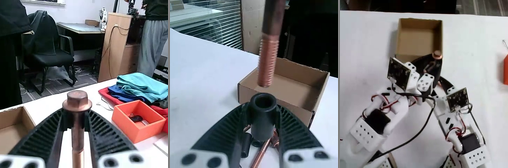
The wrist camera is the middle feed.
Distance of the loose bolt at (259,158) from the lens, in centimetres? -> 23.3 centimetres.
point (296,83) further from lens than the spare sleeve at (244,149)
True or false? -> True
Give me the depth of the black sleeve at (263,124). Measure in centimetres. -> 12.3 centimetres, roughly.
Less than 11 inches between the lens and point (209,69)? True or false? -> False
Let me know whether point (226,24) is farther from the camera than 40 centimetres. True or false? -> True
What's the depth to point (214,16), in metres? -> The camera is 0.931 metres from point (214,16).
